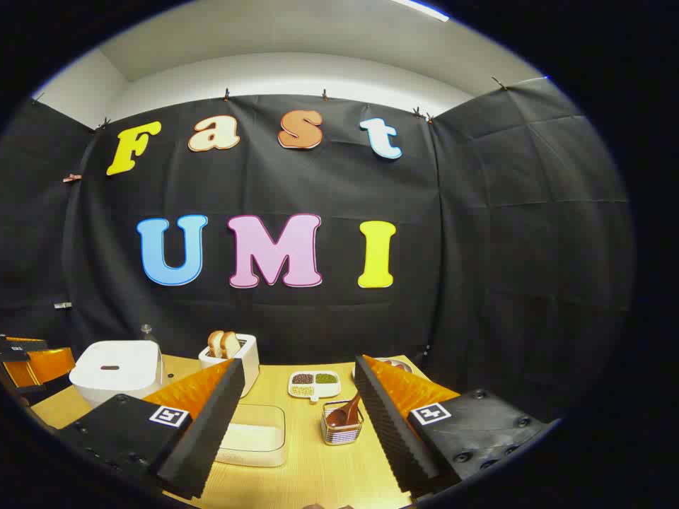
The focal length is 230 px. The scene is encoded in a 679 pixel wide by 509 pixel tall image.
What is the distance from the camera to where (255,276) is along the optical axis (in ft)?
2.672

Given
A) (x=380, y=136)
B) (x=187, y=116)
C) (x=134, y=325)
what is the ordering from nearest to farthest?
(x=134, y=325), (x=187, y=116), (x=380, y=136)

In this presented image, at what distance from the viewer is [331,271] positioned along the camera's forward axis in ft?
2.937

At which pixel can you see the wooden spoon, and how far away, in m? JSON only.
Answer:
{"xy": [346, 411], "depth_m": 0.357}

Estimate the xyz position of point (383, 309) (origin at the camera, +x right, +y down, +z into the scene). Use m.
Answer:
(0.199, 0.271, 0.955)

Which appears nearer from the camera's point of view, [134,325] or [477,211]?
[134,325]

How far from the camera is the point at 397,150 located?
103.6 centimetres

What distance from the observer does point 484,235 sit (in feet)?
2.887

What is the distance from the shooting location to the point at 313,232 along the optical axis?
880 millimetres

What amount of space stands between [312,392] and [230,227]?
0.712 m

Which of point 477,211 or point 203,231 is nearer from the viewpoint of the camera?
point 203,231

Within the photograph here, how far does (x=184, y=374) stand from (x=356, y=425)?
606mm

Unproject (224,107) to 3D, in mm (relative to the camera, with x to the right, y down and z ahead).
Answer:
(-502, -816, 765)

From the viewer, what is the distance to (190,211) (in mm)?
727

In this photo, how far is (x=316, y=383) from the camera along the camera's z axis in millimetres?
593

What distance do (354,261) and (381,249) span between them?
137 millimetres

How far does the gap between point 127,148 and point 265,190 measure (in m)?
0.765

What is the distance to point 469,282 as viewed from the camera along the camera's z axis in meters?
0.917
